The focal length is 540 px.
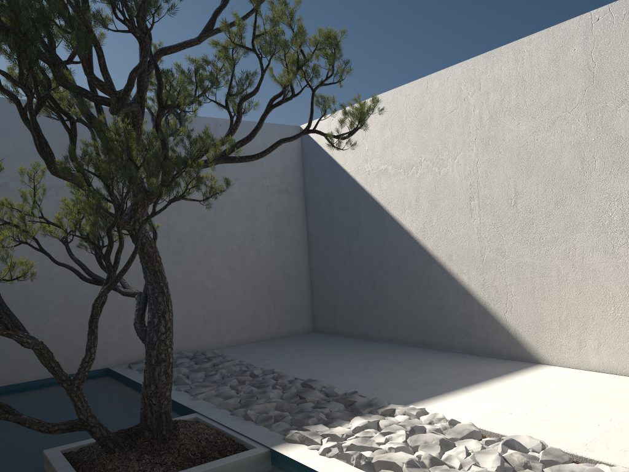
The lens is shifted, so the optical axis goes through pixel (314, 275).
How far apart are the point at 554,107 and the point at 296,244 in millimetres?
3670

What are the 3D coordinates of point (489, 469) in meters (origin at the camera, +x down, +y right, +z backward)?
(0.92, 0.82, -2.56)

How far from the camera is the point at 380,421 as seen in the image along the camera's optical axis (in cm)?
336

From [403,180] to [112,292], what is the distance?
10.9 feet

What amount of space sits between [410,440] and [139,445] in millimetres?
1494

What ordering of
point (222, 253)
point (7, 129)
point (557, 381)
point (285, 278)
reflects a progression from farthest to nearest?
point (285, 278) → point (222, 253) → point (7, 129) → point (557, 381)

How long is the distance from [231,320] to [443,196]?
293 cm

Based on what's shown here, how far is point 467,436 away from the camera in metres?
3.02

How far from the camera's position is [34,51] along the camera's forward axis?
6.70ft

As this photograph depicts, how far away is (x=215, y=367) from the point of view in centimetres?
544

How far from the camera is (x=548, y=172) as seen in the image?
176 inches

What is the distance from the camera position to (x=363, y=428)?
324cm

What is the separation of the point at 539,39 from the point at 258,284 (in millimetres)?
4051

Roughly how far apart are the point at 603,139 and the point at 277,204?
3949mm

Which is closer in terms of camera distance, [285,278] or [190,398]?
[190,398]

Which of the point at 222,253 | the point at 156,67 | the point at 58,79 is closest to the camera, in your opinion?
the point at 58,79

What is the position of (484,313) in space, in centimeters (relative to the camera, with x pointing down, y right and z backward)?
(35, 159, -508)

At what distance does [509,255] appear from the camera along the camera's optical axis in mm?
4821

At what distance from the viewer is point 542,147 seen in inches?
177

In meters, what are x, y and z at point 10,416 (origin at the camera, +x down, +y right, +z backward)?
(0.72, -1.55, -2.77)

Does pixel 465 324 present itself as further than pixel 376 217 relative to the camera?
No

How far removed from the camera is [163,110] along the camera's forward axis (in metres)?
2.65

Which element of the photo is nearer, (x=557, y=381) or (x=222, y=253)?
(x=557, y=381)
